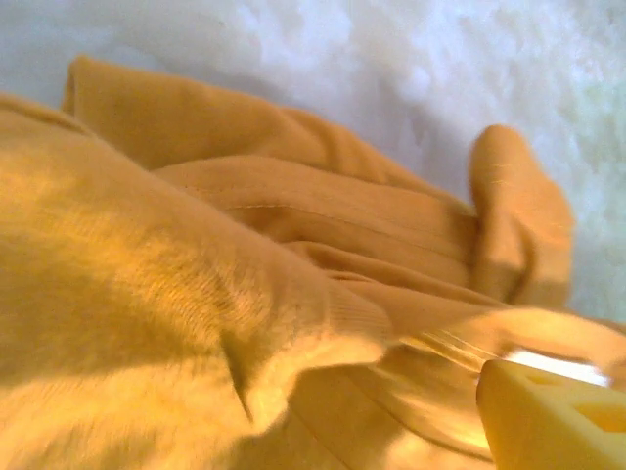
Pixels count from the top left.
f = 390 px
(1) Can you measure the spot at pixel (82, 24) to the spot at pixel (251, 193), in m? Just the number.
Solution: 0.075
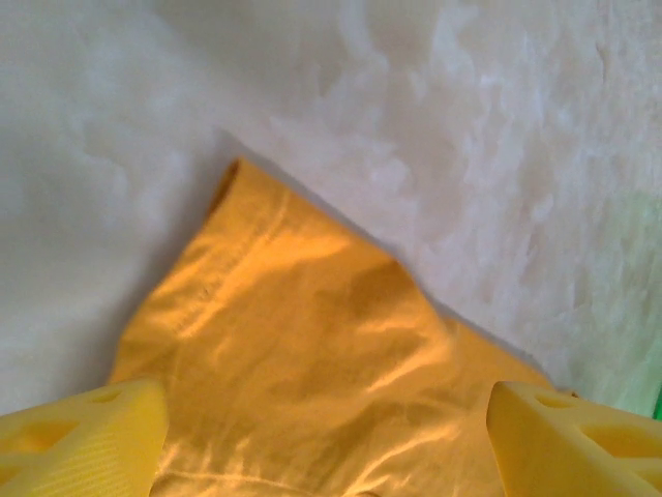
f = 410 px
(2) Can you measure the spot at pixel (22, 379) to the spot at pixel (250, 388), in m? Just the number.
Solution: 0.069
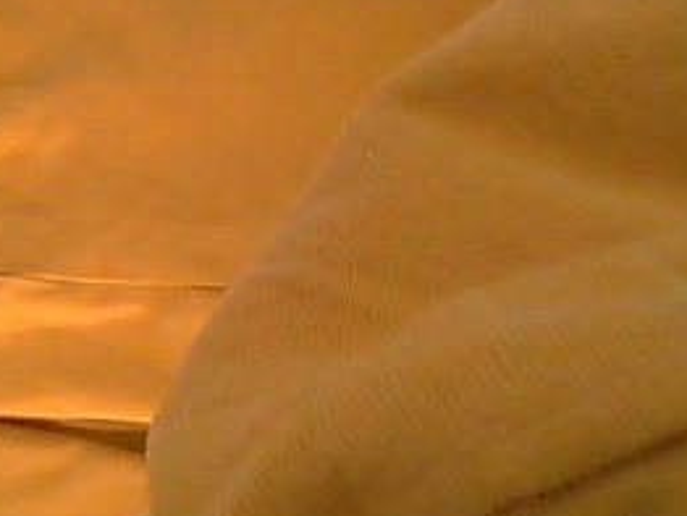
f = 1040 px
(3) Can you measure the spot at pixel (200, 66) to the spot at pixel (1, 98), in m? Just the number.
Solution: 0.062
